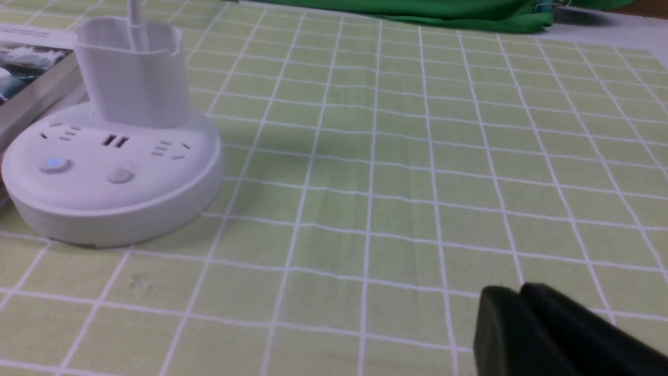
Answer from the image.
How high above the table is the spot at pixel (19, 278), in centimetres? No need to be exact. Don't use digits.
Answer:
zero centimetres
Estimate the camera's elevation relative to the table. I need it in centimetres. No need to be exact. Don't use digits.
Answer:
twenty-three centimetres
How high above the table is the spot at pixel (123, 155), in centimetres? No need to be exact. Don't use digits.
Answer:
three centimetres
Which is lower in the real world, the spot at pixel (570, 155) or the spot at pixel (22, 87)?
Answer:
the spot at pixel (570, 155)
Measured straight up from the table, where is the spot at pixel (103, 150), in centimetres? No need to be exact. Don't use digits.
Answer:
three centimetres
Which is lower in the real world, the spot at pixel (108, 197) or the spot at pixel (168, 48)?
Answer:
the spot at pixel (108, 197)
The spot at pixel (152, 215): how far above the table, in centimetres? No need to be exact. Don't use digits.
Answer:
two centimetres
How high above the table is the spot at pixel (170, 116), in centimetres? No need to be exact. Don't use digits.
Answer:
four centimetres
